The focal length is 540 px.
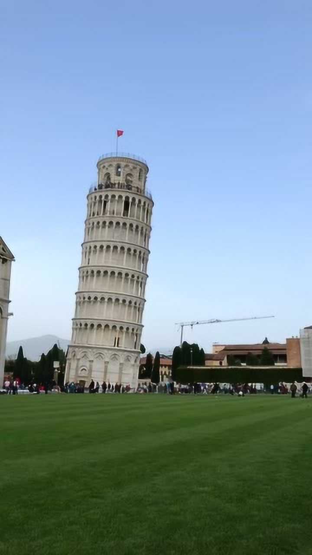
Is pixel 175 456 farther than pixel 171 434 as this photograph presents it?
No

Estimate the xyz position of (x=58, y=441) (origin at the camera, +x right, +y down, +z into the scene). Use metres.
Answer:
(-2.35, 3.96, 13.05)

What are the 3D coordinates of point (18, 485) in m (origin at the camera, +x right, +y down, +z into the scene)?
(-2.06, 3.12, 8.12)

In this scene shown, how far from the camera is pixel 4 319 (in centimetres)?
5975

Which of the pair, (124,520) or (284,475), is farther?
(284,475)

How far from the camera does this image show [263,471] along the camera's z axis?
9727 mm

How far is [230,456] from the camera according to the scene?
11.3 metres

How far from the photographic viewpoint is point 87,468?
31.6 ft

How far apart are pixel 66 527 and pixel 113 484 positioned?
7.43ft

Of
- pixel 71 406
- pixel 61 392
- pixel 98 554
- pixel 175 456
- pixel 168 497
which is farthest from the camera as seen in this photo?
pixel 61 392

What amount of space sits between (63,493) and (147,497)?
120cm

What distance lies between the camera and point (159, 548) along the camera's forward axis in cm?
563

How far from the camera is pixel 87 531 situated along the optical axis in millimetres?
6055

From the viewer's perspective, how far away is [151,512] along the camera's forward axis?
682 centimetres

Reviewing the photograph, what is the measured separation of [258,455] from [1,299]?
51.3 m

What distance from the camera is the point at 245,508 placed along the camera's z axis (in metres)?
7.16

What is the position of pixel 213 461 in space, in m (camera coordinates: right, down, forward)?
(1.14, 3.63, 10.71)

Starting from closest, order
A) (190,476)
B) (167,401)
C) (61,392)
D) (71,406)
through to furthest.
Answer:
(190,476) → (71,406) → (167,401) → (61,392)

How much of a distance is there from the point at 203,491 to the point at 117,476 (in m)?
1.63

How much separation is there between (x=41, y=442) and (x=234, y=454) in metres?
4.49

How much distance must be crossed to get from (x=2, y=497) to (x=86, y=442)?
561 centimetres

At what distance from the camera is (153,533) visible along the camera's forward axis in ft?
19.8

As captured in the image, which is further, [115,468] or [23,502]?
[115,468]
